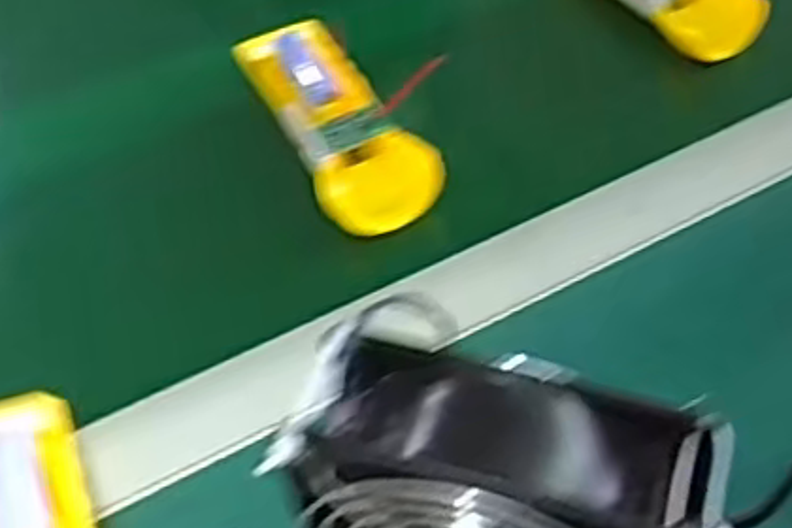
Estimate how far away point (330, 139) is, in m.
0.544
